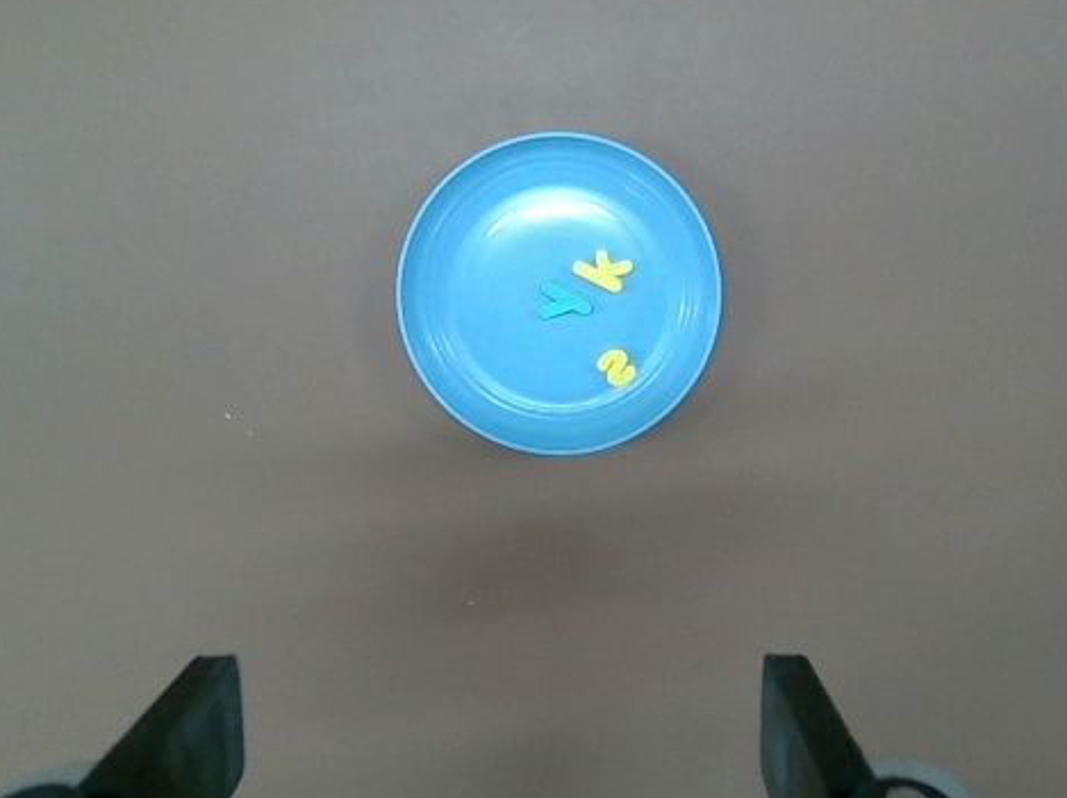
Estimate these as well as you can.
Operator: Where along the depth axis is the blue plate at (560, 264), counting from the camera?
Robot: About 55.2 centimetres
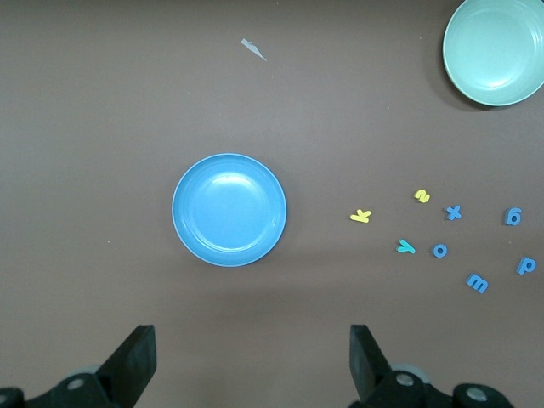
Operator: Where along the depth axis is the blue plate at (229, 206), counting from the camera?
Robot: About 58.5 centimetres
